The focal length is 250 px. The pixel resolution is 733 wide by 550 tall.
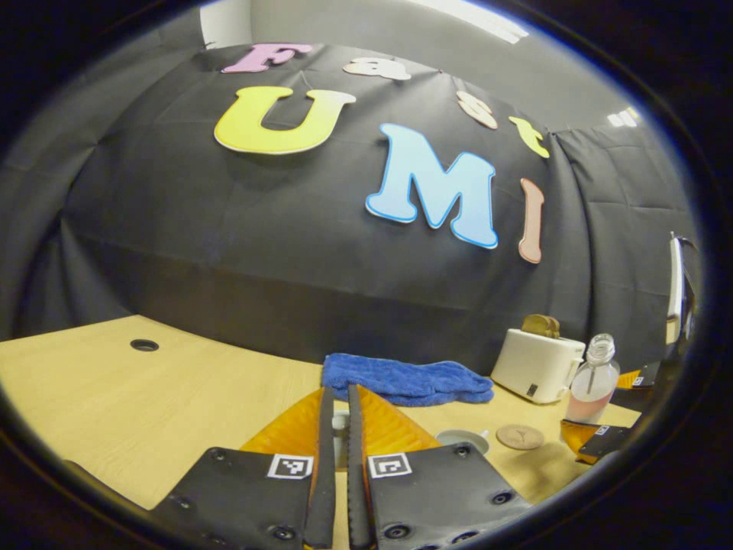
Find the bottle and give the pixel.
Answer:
[591,380]

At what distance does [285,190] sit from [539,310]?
0.831m

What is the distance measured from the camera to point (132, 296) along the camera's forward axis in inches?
15.24

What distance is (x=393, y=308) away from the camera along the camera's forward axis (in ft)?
1.747

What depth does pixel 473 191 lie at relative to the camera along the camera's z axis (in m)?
0.589

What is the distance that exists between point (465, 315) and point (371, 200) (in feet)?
1.270

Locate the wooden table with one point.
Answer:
[100,397]

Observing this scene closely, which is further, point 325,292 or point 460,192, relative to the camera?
point 460,192

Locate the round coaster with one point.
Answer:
(520, 437)

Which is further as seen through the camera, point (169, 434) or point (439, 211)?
point (439, 211)

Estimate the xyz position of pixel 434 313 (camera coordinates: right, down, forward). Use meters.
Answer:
(0.161, 0.102, 0.556)

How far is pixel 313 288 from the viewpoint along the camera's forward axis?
1.613 ft

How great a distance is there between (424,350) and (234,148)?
2.290 feet

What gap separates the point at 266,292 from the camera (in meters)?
0.469

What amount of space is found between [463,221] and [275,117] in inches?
22.51

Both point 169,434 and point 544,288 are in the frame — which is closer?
point 169,434

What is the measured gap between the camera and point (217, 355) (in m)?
0.374

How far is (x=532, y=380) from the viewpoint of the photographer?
1.338 ft

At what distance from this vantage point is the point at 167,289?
0.412m

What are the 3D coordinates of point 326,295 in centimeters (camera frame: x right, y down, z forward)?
(-8.3, 4.8, 49.8)
